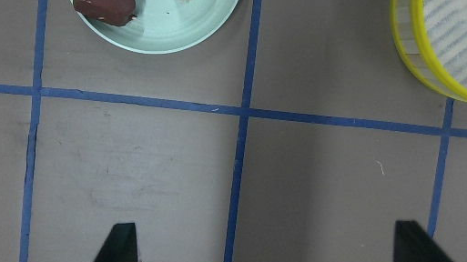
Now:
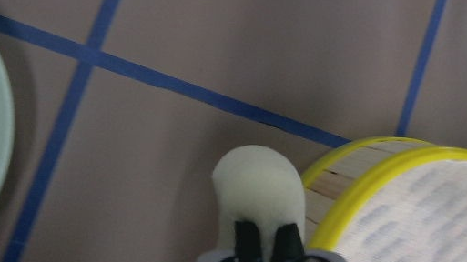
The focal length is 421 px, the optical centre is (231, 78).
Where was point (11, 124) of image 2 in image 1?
out of view
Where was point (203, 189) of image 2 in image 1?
out of view
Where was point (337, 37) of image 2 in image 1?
out of view
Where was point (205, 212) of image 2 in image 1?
out of view
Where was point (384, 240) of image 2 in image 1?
out of view
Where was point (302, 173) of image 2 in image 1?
out of view
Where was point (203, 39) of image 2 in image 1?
out of view
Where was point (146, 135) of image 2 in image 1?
out of view
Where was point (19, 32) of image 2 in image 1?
out of view
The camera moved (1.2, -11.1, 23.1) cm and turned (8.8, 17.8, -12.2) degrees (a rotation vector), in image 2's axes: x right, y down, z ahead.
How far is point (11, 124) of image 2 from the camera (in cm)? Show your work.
Same point in image 1: out of view, so can't triangulate
Estimated depth ≈ 22.3 cm
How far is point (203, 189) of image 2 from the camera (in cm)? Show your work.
Same point in image 1: out of view, so can't triangulate
Estimated depth ≈ 28.4 cm
